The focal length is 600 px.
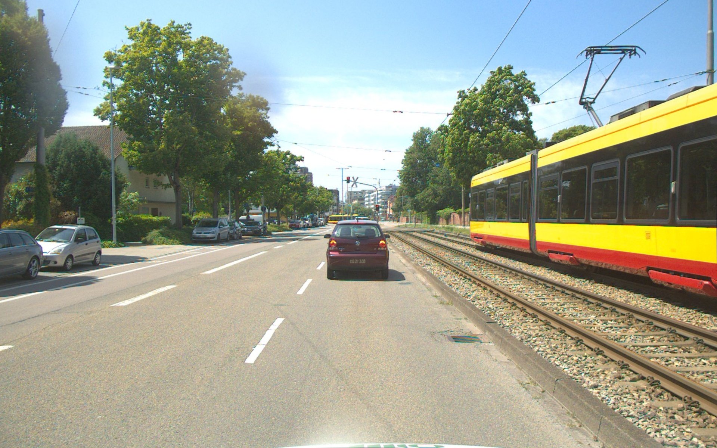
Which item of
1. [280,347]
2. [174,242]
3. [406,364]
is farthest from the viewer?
[174,242]

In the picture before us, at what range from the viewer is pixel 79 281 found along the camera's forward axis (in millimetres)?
17220

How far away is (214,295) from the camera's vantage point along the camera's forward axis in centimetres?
1199

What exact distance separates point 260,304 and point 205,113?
35.3 m

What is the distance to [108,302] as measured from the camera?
37.1 feet

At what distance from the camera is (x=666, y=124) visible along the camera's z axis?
1061 cm

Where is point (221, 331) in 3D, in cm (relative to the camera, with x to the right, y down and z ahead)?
(-197, 146, 830)

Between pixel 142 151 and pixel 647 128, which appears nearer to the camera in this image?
pixel 647 128

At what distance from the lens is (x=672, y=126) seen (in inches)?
410

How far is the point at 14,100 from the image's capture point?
2542cm

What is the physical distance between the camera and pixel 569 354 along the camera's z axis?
6.68m

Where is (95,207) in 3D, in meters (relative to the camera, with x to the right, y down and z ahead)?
(-16.61, -0.79, 37.30)

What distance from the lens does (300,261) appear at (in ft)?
71.4

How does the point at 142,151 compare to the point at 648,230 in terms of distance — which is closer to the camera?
the point at 648,230

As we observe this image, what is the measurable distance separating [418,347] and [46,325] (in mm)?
5484

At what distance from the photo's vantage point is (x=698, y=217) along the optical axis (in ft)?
31.4

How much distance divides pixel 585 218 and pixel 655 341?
692 cm

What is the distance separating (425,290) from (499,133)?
5137 centimetres

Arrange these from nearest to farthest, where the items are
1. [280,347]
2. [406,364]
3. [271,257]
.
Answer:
[406,364] < [280,347] < [271,257]

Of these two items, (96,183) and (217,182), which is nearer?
(96,183)

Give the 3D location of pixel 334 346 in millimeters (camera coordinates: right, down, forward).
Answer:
(-361, 1457, 7289)

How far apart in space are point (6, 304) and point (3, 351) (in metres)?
6.22

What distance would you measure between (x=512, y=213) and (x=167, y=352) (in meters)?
16.5
